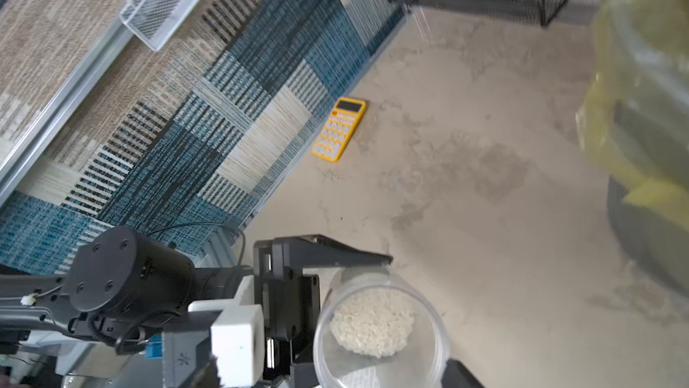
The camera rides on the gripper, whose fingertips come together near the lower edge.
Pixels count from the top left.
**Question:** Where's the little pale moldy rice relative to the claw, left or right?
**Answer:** right

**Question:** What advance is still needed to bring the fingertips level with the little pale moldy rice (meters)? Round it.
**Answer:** 0.05

